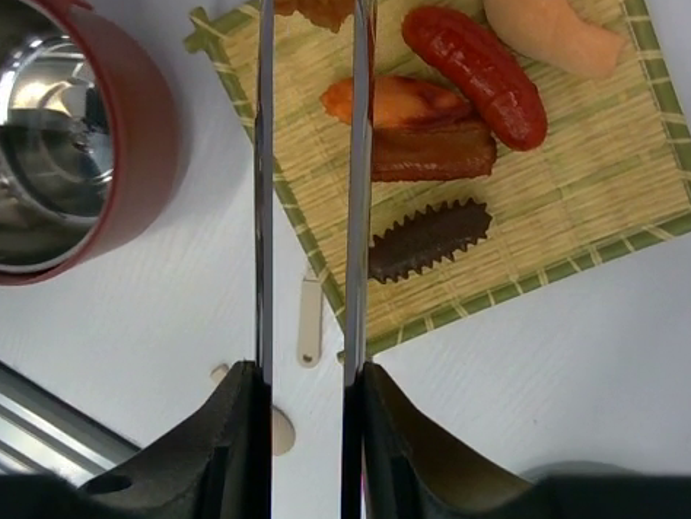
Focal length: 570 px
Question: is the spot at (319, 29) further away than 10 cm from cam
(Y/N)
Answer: Y.

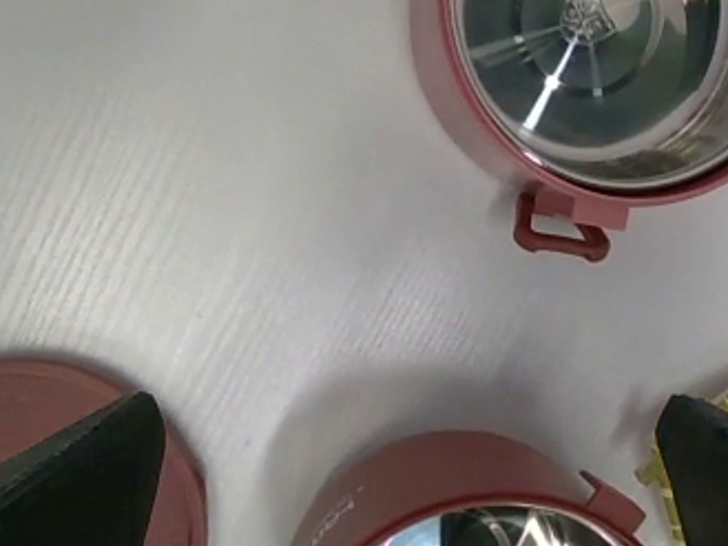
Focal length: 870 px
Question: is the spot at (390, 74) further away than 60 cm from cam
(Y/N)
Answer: N.

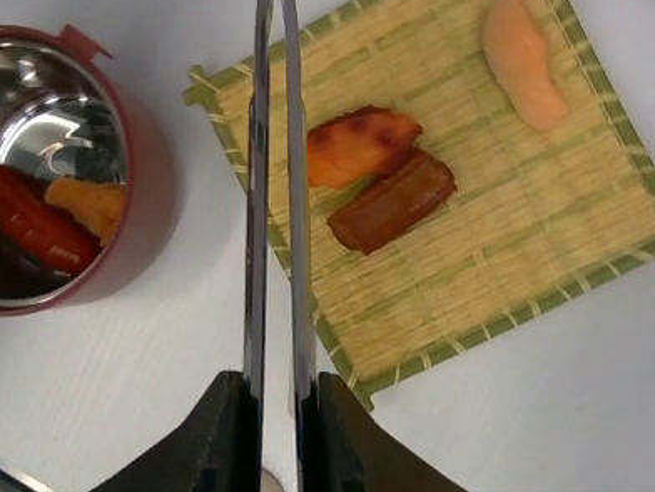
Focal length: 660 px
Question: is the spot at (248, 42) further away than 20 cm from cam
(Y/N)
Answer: Y.

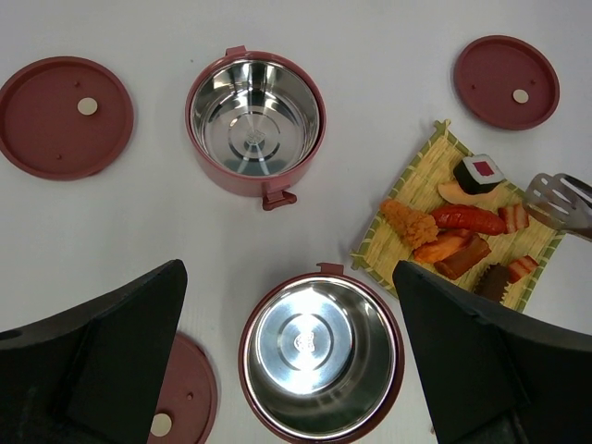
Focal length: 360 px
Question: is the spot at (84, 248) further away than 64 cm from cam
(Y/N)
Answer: N.

